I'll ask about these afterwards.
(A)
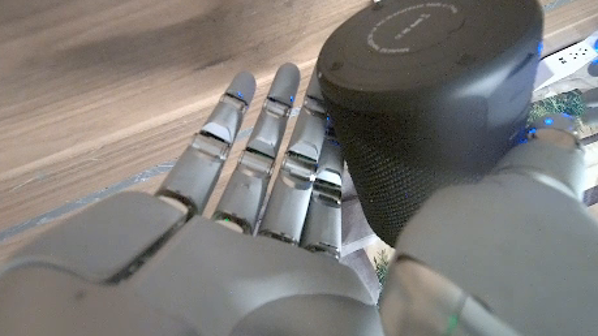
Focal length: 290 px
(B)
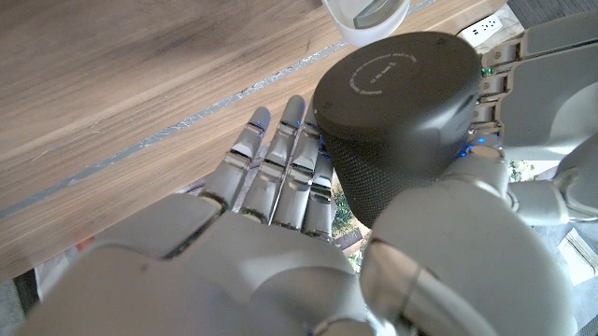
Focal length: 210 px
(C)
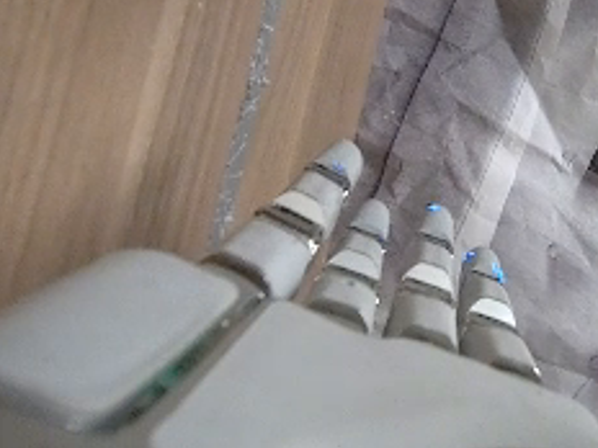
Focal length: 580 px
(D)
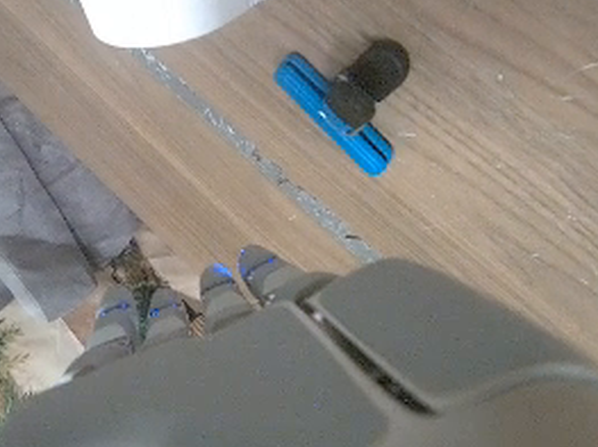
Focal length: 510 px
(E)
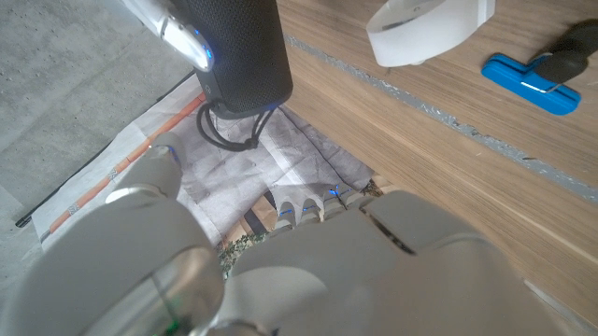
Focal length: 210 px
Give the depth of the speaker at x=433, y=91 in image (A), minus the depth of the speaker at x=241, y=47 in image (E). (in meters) -0.074 metres
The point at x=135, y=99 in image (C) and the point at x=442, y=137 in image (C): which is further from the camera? the point at x=442, y=137 in image (C)
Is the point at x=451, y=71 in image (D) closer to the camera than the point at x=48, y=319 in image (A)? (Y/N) N
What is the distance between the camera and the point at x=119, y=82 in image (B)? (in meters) 0.204 metres
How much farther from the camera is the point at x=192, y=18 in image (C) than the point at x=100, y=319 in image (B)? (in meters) 0.181 metres
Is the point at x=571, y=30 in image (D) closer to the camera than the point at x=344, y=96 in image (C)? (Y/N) Y
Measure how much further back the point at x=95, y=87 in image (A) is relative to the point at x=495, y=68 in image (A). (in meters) 0.135 metres
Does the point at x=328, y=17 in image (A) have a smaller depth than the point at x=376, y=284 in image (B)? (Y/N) N
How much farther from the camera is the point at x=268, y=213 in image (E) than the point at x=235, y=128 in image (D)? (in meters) 0.202 metres
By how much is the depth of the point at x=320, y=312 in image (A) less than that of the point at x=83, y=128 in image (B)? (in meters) 0.164 metres
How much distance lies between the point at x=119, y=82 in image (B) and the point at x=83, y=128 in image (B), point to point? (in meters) 0.075 metres
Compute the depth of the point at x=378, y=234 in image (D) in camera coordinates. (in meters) 0.356 metres
